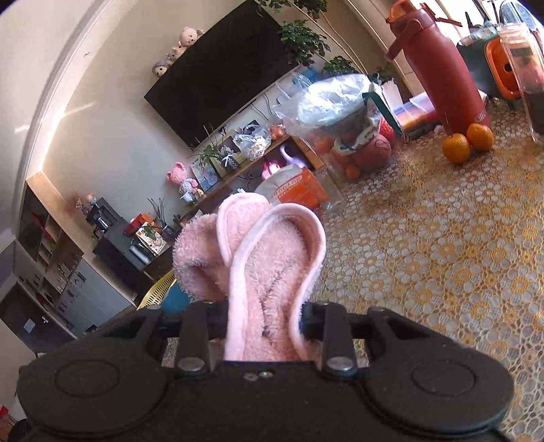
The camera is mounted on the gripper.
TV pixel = (221, 71)
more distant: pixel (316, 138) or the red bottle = pixel (316, 138)
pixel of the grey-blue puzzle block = Not in the image.
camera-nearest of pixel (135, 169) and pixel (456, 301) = pixel (456, 301)
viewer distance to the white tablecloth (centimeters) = No white tablecloth in view.
